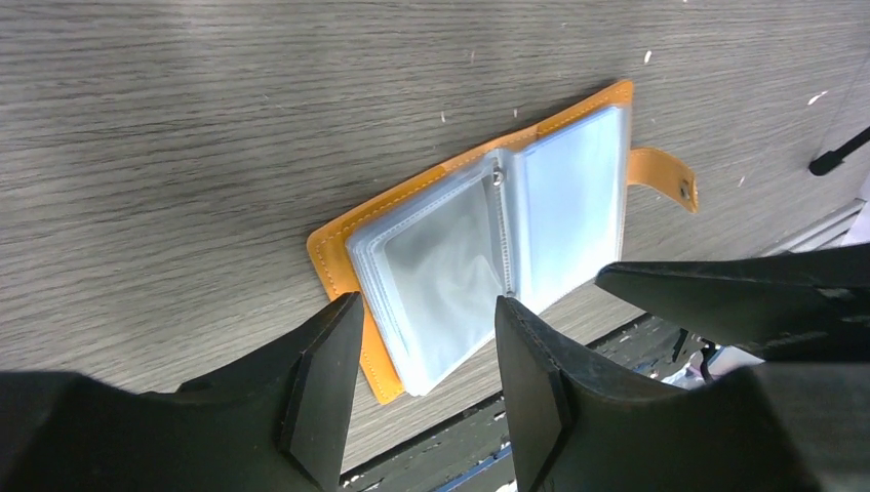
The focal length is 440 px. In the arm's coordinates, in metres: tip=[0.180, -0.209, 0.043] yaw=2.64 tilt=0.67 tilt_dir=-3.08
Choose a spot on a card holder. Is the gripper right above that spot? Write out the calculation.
Card holder: pixel (500, 224)
Going straight down, the gripper lands at: (398, 275)
Gap right in the picture ≈ 0.050 m
Gap up in the picture ≈ 0.007 m
Picture right, in the arm's axes = (cos(yaw), sin(yaw)) = (cos(2.64), sin(2.64)) = (-0.877, 0.481)
Picture up, in the arm's axes = (-sin(yaw), cos(yaw)) = (-0.481, -0.877)
Move = gap right · picture right + gap up · picture up = 0.050 · (-0.877, 0.481) + 0.007 · (-0.481, -0.877) = (-0.047, 0.018) m
Target = tip + move = (0.180, -0.209) + (-0.047, 0.018) = (0.133, -0.191) m
Distance to move = √((-0.047)² + 0.018²) = 0.050 m
Lined up (within 0.02 m)? 0.050 ≥ 0.02, so no
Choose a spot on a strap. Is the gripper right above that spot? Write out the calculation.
Strap: pixel (660, 171)
Going straight down, the gripper lands at: (398, 275)
Gap right in the picture ≈ 0.161 m
Gap up in the picture ≈ 0.007 m
Picture right, in the arm's axes = (cos(yaw), sin(yaw)) = (cos(2.64), sin(2.64)) = (-0.877, 0.481)
Picture up, in the arm's axes = (-sin(yaw), cos(yaw)) = (-0.481, -0.877)
Move = gap right · picture right + gap up · picture up = 0.161 · (-0.877, 0.481) + 0.007 · (-0.481, -0.877) = (-0.145, 0.071) m
Target = tip + move = (0.180, -0.209) + (-0.145, 0.071) = (0.035, -0.138) m
Distance to move = √((-0.145)² + 0.071²) = 0.161 m
Lined up (within 0.02 m)? 0.161 ≥ 0.02, so no
